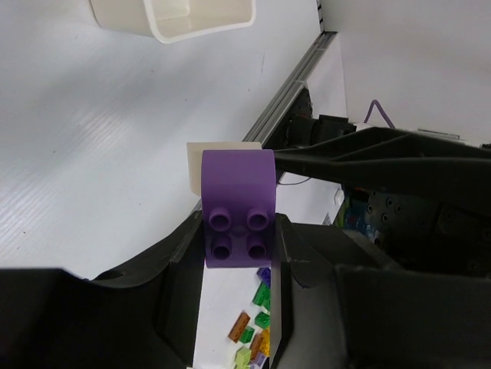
the purple brick seen at (x=238, y=177) physical width: 31 millimetres.
the purple brick seen at (x=238, y=177) estimated length: 53 millimetres.
the purple brick seen at (x=238, y=177) z-depth: 126 millimetres.
